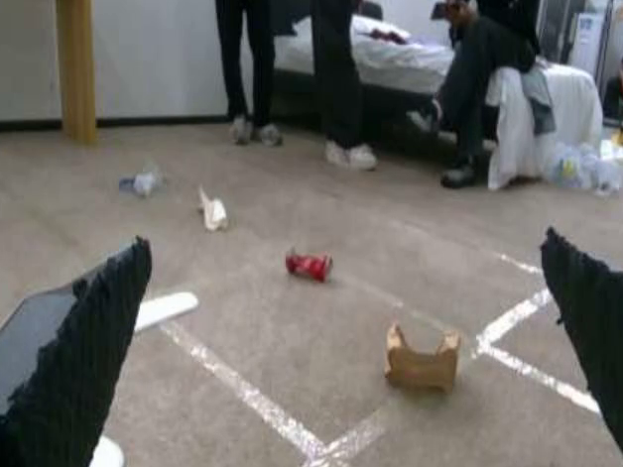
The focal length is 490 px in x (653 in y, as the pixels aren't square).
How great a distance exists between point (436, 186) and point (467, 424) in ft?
5.78

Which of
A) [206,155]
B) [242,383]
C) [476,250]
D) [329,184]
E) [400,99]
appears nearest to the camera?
[242,383]

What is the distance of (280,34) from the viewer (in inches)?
153.12

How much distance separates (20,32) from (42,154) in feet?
2.29

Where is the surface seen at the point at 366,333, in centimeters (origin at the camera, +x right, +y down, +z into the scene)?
(13.1, 17.8, 113.9)

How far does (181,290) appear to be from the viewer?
1.24 m

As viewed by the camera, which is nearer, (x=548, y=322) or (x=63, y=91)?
(x=548, y=322)

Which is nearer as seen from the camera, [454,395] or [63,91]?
[454,395]

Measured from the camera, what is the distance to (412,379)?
95.8 centimetres

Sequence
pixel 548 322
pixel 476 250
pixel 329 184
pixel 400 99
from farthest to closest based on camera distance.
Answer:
1. pixel 400 99
2. pixel 329 184
3. pixel 476 250
4. pixel 548 322

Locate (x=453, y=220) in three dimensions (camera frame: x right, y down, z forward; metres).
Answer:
(0.600, -0.039, 2.037)

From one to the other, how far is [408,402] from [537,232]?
53.33 inches

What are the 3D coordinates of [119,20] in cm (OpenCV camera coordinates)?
(-116.9, -97.4, 298.6)

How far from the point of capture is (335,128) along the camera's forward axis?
2709mm

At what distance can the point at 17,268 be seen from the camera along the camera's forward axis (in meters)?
1.26

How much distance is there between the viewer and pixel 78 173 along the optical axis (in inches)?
83.31

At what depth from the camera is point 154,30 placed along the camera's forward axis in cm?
315.2

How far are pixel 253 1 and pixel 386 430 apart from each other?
2.53 m

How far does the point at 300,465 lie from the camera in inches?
29.75

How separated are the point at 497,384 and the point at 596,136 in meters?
3.07

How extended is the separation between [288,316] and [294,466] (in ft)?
1.44

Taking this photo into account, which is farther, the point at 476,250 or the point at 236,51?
the point at 236,51

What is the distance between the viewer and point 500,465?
0.80 meters
